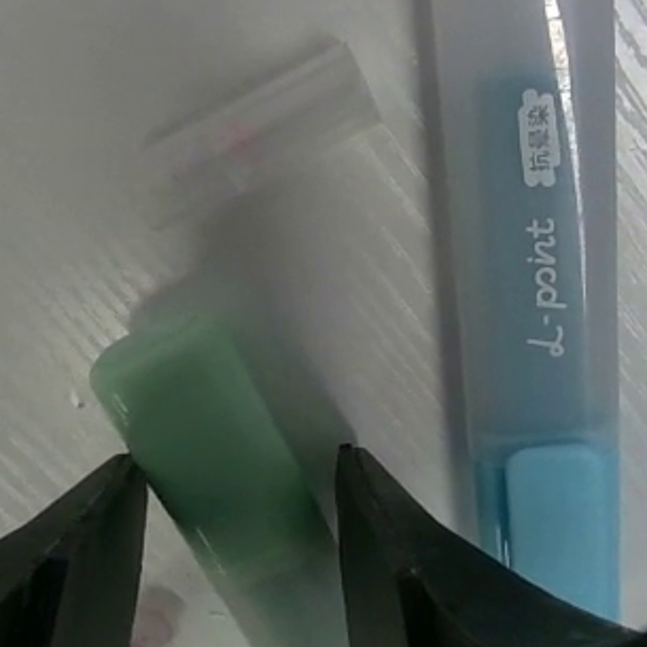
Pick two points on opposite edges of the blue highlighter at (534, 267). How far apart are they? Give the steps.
Physical span ≈ 2.2 cm
Endpoints: (454, 270), (614, 266)
Apparent span = √((614 - 454)² + (270 - 266)²) = 160 px
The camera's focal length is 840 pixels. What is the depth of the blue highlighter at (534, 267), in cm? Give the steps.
Depth = focal length × physical span / apparent span = 840 × 2.2 / 160 = 11.6 cm
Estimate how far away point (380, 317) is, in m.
0.136
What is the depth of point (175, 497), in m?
0.134
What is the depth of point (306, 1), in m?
0.119
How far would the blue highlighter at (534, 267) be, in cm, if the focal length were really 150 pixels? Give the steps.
Depth = focal length × physical span / apparent span = 150 × 2.2 / 160 = 2.1 cm
